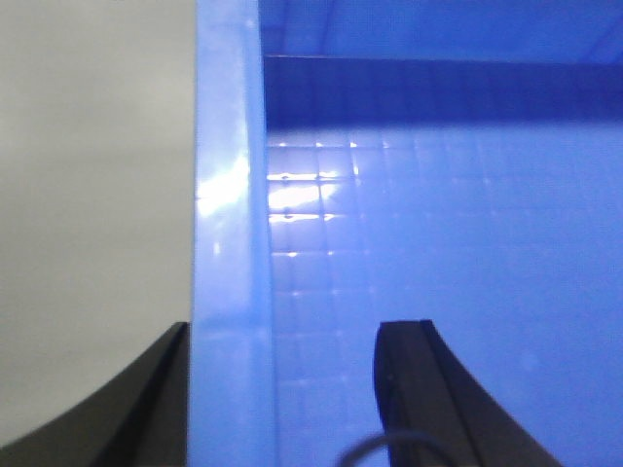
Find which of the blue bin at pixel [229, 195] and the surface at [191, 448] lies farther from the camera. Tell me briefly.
Farther: the blue bin at pixel [229, 195]
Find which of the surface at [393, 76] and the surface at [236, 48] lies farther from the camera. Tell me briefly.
Farther: the surface at [393, 76]
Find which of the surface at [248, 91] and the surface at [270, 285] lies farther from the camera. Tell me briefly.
Farther: the surface at [248, 91]
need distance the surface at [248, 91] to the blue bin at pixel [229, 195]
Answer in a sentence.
My estimate is 4.0 cm.
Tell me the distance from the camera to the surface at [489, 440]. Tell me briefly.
Maybe 7.5 cm.
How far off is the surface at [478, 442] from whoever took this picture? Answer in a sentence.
It's roughly 7.4 cm from the lens.
